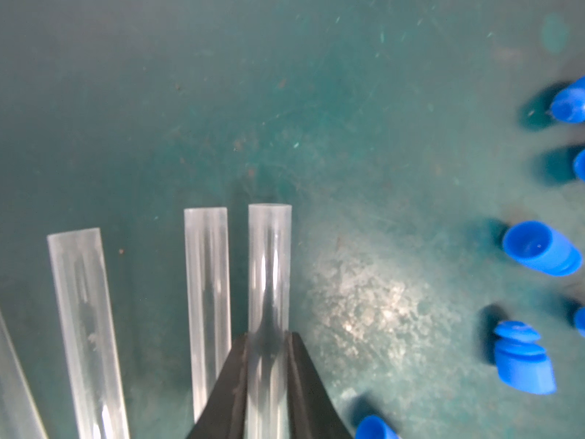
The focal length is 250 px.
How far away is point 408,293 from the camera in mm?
102

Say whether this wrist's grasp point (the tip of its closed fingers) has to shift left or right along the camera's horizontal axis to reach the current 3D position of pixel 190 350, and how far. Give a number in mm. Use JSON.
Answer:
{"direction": "left", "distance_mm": 30}

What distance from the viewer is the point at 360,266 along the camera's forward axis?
0.325 ft

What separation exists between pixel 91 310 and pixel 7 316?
0.109ft

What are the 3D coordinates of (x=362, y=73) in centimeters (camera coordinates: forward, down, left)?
(9.4, -5.2, -2.6)

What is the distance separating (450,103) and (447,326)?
3.22 inches

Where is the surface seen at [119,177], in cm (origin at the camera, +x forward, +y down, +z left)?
(8.5, -1.4, 6.5)

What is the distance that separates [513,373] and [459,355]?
0.64 inches

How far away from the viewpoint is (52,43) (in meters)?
0.08

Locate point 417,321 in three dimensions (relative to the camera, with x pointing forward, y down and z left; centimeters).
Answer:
(10.4, 3.8, -4.9)

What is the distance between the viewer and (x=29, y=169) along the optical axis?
80 mm

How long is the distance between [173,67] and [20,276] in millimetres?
93

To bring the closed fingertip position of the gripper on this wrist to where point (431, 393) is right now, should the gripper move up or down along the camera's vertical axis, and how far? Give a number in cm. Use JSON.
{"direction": "down", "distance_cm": 1.7}

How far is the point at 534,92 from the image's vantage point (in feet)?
0.34

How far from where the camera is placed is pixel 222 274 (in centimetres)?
9.0

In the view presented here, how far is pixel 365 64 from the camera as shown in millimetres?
94

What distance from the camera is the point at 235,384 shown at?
71mm

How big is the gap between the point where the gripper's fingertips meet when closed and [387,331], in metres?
0.05

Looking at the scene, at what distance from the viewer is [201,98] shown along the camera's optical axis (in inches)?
3.42

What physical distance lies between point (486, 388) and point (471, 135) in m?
0.10

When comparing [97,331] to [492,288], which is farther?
[492,288]

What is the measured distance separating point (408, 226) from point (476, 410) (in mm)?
77

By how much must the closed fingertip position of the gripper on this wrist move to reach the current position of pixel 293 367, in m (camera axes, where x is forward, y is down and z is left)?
(-0.016, -0.004, -0.010)
